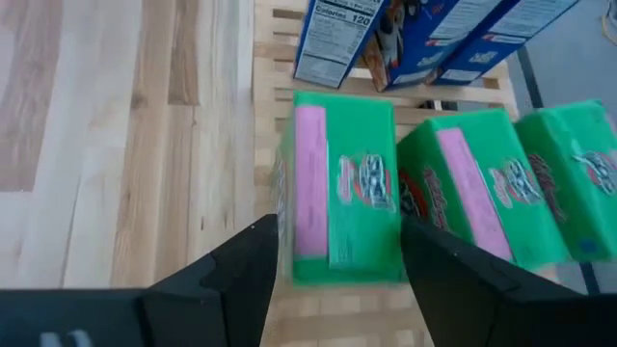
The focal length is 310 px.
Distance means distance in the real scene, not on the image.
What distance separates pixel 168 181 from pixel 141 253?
0.087 meters

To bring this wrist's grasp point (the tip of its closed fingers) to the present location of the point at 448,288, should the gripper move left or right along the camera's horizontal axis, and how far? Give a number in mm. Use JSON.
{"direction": "right", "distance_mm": 22}

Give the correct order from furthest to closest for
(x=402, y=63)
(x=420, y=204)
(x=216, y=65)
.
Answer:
(x=216, y=65) > (x=402, y=63) > (x=420, y=204)

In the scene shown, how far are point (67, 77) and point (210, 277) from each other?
0.446 meters

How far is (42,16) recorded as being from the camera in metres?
0.393

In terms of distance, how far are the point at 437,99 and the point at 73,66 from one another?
42.9cm

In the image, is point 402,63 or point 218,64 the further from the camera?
point 218,64

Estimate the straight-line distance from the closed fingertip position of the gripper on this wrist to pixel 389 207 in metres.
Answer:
0.018

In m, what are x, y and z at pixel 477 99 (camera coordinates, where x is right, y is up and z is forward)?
(0.158, 0.075, 0.298)

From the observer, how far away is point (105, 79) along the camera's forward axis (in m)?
0.390

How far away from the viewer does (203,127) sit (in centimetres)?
40.2

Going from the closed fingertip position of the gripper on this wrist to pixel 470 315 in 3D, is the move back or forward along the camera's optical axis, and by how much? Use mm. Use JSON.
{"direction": "back", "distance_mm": 43}

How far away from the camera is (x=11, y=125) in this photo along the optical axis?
351mm

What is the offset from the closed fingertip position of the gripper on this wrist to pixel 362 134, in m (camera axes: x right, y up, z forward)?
(0.008, 0.035, 0.009)

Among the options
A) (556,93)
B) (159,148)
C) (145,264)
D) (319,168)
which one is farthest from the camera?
(556,93)

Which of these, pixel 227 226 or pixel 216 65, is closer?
pixel 227 226

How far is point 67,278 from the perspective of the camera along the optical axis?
0.324m

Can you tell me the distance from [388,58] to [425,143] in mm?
137

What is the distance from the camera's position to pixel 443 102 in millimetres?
290

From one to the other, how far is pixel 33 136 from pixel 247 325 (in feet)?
1.383

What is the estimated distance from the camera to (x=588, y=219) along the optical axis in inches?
5.39

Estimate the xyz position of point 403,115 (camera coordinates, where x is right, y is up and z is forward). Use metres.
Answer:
(0.077, 0.054, 0.267)

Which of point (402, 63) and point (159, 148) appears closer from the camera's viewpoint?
point (402, 63)

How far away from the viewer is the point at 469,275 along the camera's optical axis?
0.218ft

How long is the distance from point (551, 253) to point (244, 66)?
41.4 centimetres

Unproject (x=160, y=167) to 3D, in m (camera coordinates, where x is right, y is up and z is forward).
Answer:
(-0.185, 0.013, 0.377)

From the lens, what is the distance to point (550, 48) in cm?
144.8
